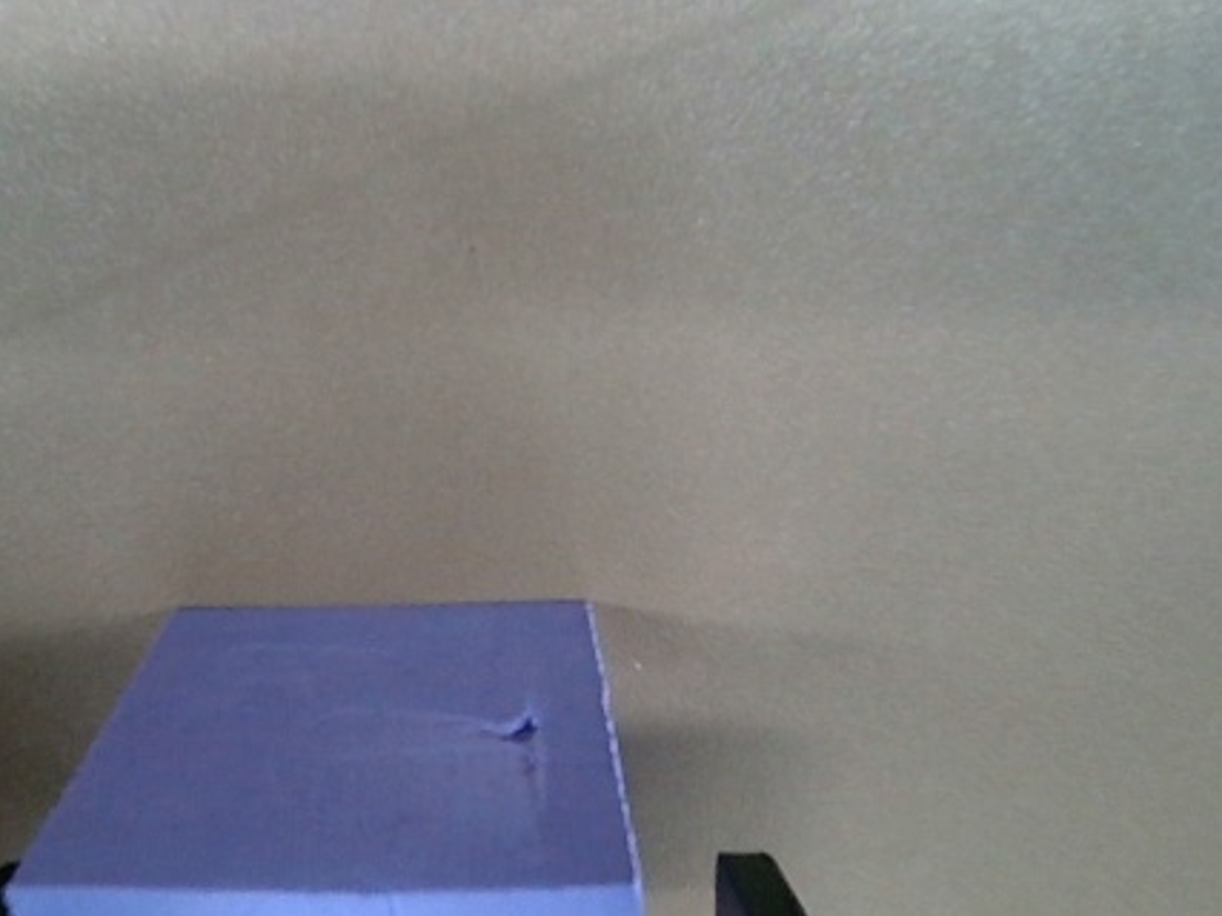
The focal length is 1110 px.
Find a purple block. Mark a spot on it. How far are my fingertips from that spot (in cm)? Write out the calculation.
Where the fingertips would meet: pixel (391, 877), depth ~ 16.4 cm
Purple block: pixel (359, 885), depth ~ 9.9 cm
Ahead = object depth - fingertip depth = 9.9 - 16.4 = -6.5 cm
Right of the fingertips ~ 0.1 cm
Down from the fingertips ~ -2.3 cm
Total distance = sqrt(ahead**2 + right**2 + down**2) = sqrt((-6.5)**2 + 0.1**2 + (-2.3)**2) = 6.9 cm
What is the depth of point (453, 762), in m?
0.118
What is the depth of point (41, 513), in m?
0.150
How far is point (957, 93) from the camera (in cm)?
13.1
